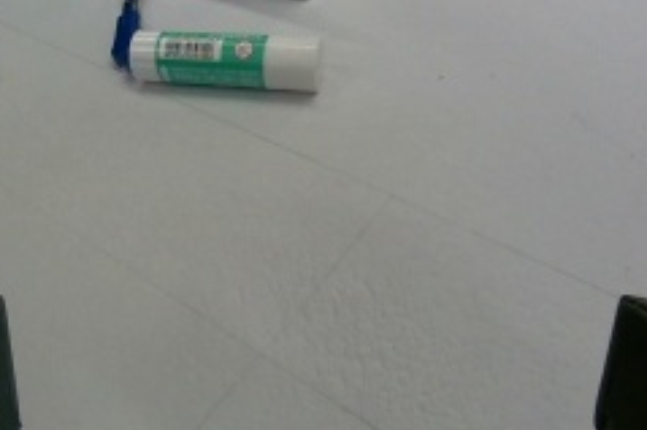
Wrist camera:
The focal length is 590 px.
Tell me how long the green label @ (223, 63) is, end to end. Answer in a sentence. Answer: That's around 5 centimeters.
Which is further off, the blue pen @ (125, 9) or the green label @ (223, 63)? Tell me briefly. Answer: Looks like the blue pen.
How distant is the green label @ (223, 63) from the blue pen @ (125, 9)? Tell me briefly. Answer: Best guess: 10 centimeters.
